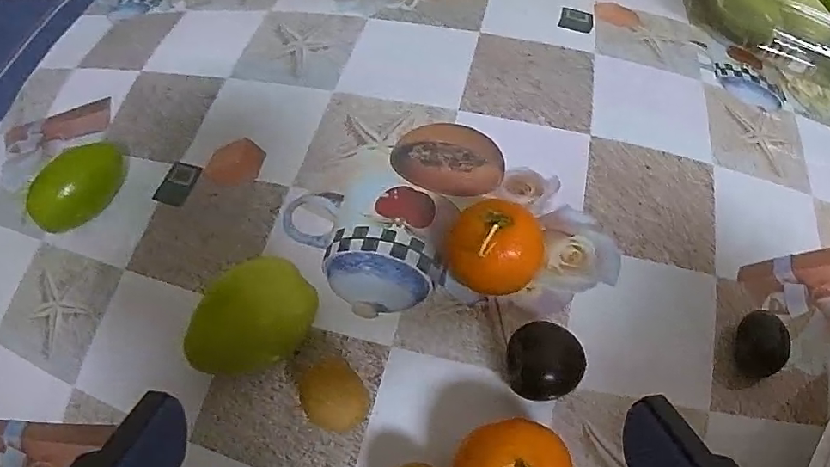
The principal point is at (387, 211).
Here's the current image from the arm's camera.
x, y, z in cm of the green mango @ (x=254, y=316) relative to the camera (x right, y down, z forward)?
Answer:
(-5.1, 2.7, 17.9)
